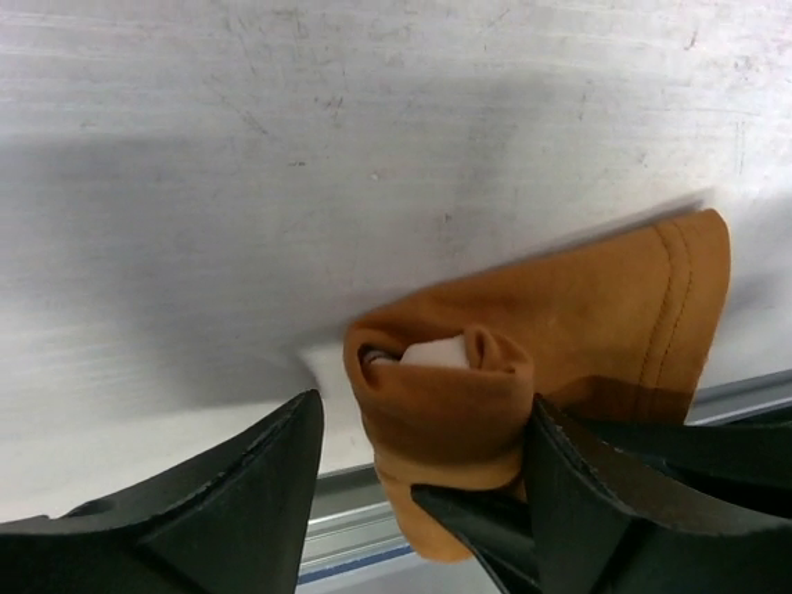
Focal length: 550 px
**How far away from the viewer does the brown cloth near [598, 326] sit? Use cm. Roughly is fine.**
16 cm

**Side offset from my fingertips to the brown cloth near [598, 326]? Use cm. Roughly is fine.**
5 cm right

